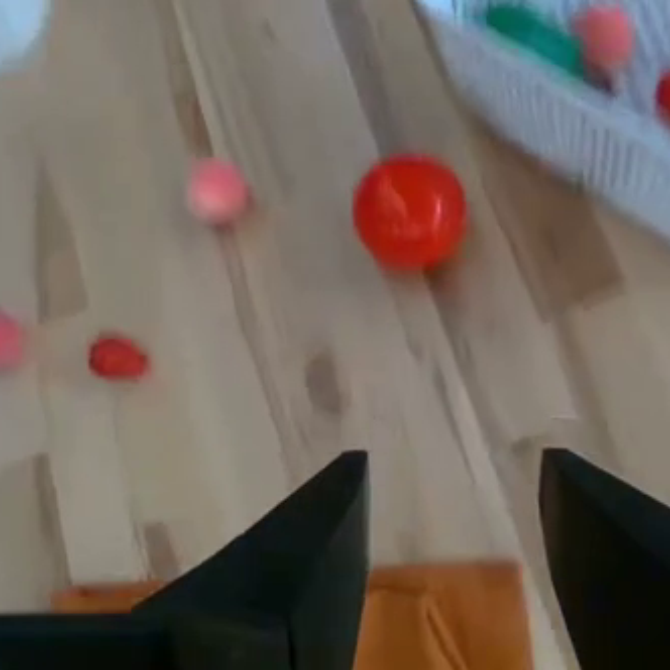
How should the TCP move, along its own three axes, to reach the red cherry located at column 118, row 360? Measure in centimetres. 15.7 centimetres left, 6.0 centimetres down, 21.8 centimetres forward
